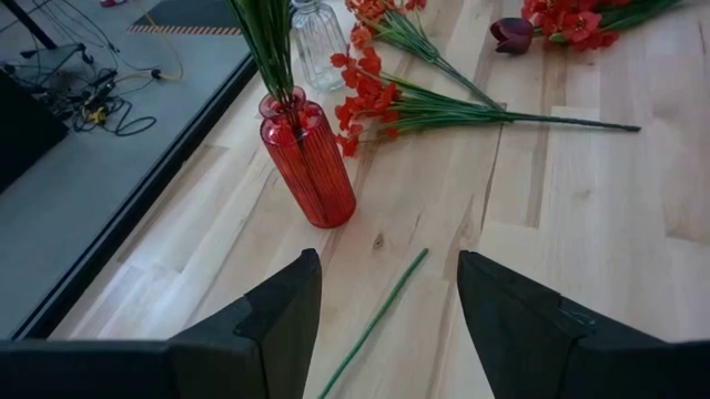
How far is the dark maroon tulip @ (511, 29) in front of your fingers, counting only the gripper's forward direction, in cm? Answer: 36.7 centimeters
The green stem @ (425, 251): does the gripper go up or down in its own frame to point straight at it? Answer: Down
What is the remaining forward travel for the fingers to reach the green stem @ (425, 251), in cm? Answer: 17.8 centimeters
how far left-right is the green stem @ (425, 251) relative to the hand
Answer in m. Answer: 0.046 meters right
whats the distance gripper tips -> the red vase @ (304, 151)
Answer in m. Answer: 0.182 meters
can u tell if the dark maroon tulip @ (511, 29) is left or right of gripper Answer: Right
